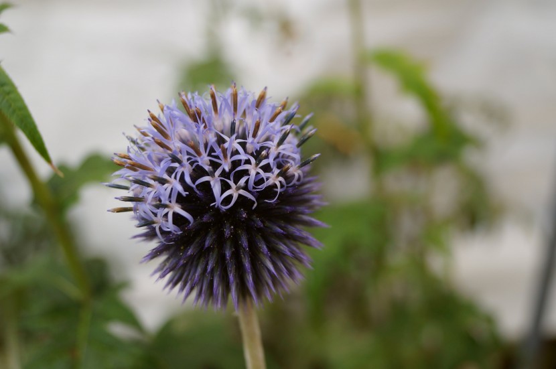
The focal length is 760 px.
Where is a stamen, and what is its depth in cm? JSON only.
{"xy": [234, 98], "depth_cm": 15.0}
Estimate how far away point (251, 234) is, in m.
0.15
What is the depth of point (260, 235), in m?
0.15
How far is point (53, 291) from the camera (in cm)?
21.7
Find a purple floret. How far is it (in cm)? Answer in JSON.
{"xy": [223, 195], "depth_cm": 14.0}
